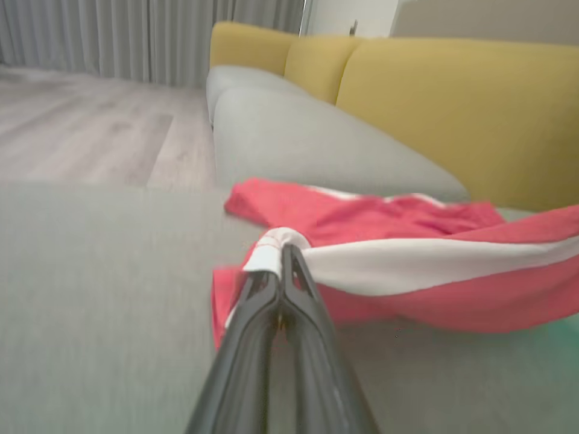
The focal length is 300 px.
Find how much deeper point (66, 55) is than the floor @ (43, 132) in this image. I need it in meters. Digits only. 1.45
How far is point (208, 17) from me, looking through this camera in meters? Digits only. 3.03
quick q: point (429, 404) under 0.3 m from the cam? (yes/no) yes
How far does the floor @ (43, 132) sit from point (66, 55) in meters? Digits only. 2.14
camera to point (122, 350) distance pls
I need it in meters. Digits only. 0.16
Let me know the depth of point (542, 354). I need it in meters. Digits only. 0.21
